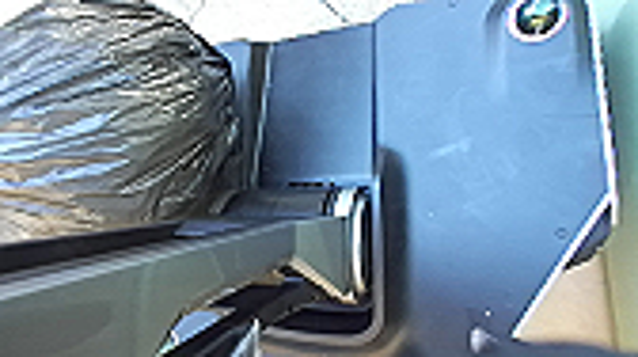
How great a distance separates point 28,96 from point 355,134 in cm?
33.8

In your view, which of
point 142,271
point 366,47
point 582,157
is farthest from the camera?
point 366,47

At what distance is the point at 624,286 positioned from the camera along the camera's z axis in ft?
1.618

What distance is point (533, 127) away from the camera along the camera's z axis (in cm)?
36.7

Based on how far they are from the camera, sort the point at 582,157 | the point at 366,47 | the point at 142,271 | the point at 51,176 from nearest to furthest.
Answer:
the point at 142,271 < the point at 51,176 < the point at 582,157 < the point at 366,47

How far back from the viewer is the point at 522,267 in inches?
13.90

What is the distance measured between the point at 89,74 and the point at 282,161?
0.262 m

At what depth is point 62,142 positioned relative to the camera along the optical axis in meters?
0.275

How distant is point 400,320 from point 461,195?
154 millimetres

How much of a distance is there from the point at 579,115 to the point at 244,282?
36.9 cm

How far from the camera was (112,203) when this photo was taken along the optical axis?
28.8 centimetres

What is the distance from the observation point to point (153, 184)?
305mm

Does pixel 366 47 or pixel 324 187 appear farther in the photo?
pixel 366 47

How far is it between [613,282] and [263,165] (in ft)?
1.848

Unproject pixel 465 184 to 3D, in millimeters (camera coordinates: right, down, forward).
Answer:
(164, 6, 382)

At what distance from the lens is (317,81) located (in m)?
0.501

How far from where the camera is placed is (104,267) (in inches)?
5.26

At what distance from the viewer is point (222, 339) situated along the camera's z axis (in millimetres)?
214

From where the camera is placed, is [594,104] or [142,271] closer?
[142,271]

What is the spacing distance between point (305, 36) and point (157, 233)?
403mm

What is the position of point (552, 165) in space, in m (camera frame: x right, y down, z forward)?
(0.244, -0.014, 0.356)

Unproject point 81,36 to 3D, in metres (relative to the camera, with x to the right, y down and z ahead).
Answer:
(-0.201, -0.122, 0.292)

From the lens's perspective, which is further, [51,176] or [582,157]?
[582,157]
